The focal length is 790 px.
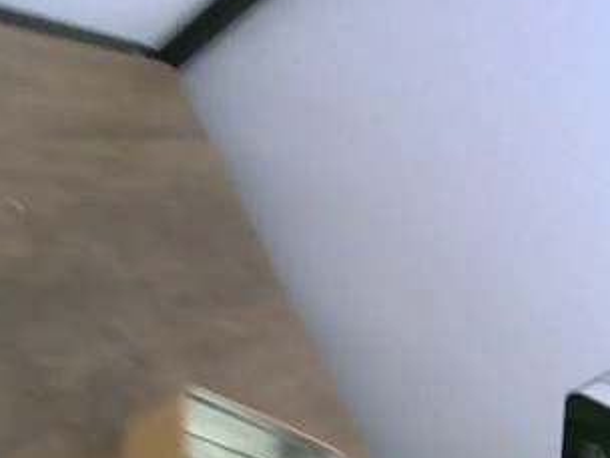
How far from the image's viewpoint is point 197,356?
0.61 meters

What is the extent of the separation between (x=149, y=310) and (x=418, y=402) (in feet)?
1.06

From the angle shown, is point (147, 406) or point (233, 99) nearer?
point (147, 406)

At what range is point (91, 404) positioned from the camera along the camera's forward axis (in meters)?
0.49

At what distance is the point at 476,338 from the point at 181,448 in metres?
0.39

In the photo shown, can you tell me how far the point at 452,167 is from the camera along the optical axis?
776 millimetres

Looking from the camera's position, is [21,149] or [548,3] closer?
[21,149]

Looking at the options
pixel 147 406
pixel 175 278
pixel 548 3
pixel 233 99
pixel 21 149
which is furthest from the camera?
pixel 233 99

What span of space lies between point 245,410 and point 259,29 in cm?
46.9

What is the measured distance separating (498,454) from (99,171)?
45.8 cm

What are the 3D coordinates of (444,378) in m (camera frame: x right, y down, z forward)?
(0.137, 0.149, 0.778)

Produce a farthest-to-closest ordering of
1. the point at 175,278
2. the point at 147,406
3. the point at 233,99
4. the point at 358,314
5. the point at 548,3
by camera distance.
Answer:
the point at 233,99 > the point at 358,314 > the point at 548,3 > the point at 175,278 > the point at 147,406

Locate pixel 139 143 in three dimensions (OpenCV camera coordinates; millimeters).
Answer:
(-149, -75, 713)

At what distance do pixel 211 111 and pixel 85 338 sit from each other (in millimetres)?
419

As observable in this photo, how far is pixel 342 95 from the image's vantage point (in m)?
0.82

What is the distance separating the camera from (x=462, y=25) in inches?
30.36

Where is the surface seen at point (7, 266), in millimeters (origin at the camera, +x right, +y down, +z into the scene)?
(-194, 24, 501)

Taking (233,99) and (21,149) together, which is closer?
(21,149)

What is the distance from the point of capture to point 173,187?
0.72 metres

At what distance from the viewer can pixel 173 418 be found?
0.48 metres

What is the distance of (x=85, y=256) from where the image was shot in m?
0.57

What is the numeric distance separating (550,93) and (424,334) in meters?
0.25

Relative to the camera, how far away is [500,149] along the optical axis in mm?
756
